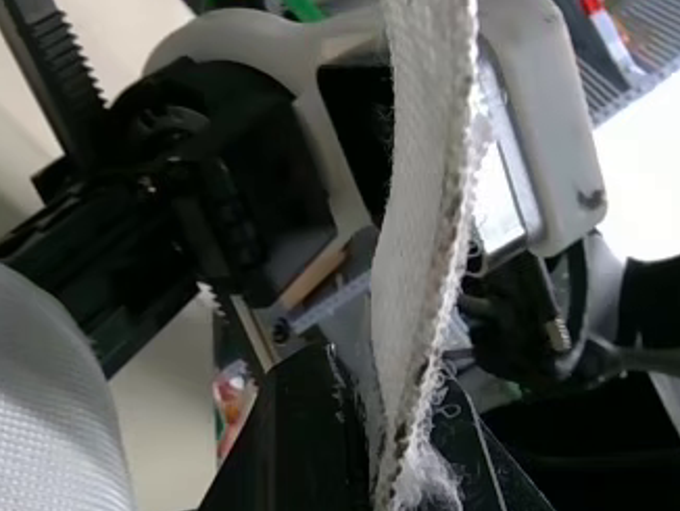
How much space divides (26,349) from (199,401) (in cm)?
17.8

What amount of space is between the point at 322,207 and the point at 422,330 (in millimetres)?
107

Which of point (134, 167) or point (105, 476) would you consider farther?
point (134, 167)

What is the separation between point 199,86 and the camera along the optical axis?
0.550ft

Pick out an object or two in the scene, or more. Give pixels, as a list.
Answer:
- white woven strap (422, 119)

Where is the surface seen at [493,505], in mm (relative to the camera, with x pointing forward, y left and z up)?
(65, -12, -20)

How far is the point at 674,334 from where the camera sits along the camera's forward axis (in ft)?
1.111

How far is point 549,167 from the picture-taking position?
163mm

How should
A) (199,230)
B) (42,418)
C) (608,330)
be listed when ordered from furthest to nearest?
(608,330) → (199,230) → (42,418)

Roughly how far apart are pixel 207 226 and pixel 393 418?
0.094 metres

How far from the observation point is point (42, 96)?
0.551 ft

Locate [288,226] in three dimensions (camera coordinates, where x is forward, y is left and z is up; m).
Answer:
(0.164, 0.010, 0.006)

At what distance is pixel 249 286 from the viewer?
0.159 metres

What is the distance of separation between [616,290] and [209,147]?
24.4 centimetres

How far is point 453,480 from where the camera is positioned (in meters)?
0.067

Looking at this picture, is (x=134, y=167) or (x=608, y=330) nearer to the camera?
(x=134, y=167)

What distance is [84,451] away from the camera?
0.106 metres

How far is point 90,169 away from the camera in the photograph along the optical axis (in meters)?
0.172
